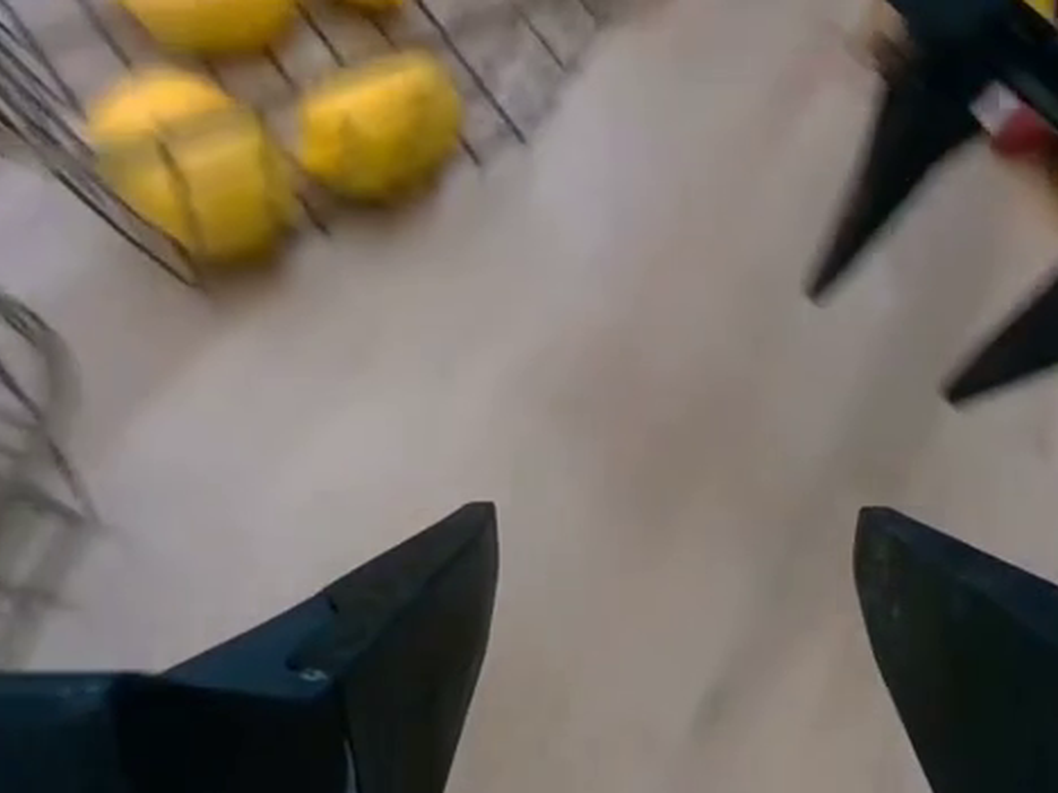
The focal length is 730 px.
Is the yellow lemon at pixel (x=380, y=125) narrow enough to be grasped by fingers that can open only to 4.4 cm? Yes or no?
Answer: no
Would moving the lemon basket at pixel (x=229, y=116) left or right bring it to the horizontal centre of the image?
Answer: right
